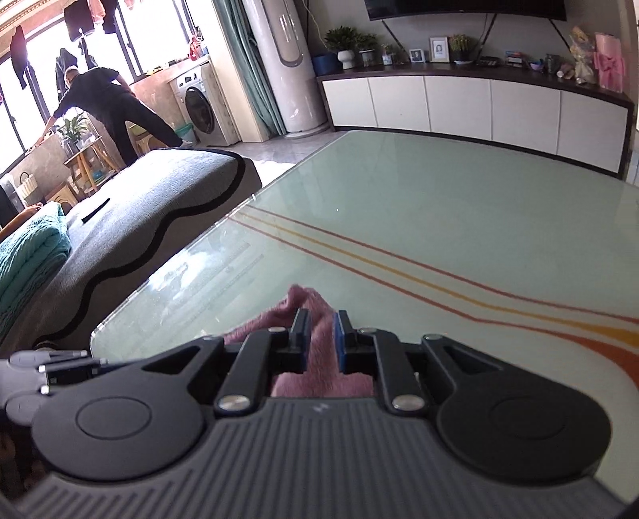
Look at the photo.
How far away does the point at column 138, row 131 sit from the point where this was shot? 247.7 centimeters.
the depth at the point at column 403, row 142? 52.9 centimeters.
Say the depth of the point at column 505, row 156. 41.1 centimeters.
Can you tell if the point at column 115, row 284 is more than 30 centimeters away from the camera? Yes.
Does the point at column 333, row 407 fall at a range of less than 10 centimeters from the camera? Yes.
